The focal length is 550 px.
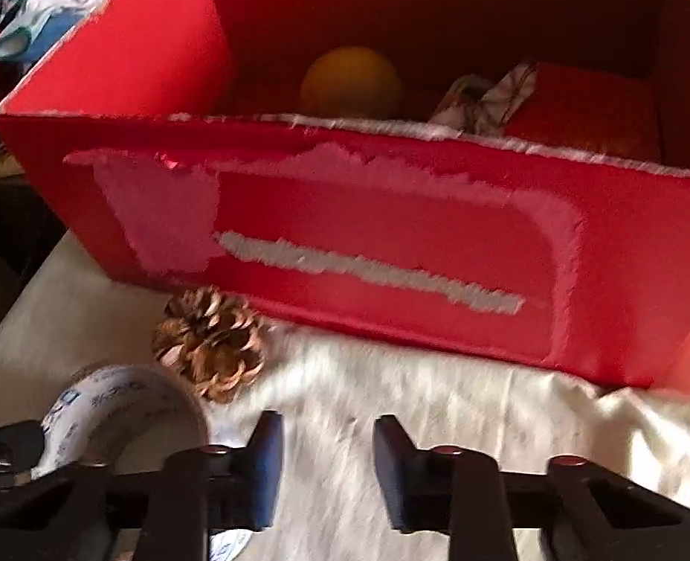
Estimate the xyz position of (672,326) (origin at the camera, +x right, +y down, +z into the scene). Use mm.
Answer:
(117, 16, 172)

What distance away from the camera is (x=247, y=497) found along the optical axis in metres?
0.090

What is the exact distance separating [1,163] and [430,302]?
424mm

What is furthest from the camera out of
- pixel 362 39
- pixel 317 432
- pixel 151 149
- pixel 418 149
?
pixel 362 39

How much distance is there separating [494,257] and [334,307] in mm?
85

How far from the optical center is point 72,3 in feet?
1.600

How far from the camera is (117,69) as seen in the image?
273mm

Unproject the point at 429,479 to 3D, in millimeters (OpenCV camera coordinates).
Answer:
(15, 36, 95)

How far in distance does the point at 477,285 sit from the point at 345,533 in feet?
0.367

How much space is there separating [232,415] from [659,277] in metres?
0.186

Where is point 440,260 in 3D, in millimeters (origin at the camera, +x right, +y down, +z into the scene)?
(32, -7, 186)

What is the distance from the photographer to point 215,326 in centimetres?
23.7

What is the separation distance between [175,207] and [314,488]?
129 millimetres

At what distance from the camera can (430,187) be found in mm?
157

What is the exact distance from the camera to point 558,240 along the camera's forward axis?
0.517ft

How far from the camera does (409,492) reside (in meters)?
0.093

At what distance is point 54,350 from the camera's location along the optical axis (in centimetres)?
28.6

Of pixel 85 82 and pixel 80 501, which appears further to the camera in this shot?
pixel 85 82

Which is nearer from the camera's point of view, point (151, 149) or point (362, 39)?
point (151, 149)

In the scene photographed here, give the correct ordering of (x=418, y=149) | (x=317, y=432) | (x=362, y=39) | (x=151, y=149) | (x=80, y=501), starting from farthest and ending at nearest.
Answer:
1. (x=362, y=39)
2. (x=317, y=432)
3. (x=151, y=149)
4. (x=418, y=149)
5. (x=80, y=501)

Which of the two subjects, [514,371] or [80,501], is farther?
[514,371]

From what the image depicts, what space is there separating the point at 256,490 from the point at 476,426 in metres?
0.154

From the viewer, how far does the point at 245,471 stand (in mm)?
94
